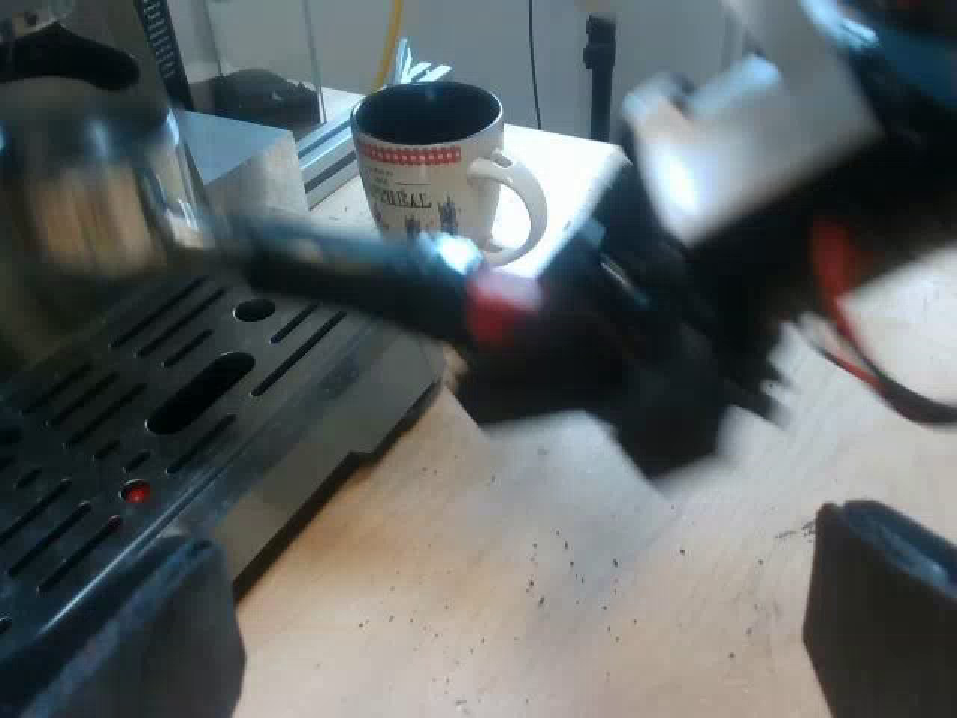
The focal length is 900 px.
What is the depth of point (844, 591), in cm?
10.8
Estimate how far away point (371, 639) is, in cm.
34.2
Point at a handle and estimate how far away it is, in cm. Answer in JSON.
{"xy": [500, 168], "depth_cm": 46.2}
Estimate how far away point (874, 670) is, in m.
0.101
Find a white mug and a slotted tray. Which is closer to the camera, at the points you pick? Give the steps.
White mug: pixel (437, 165), depth ≈ 45.5 cm
Slotted tray: pixel (117, 430), depth ≈ 35.7 cm
Depths: 35.7 < 45.5
Closer to the camera: slotted tray
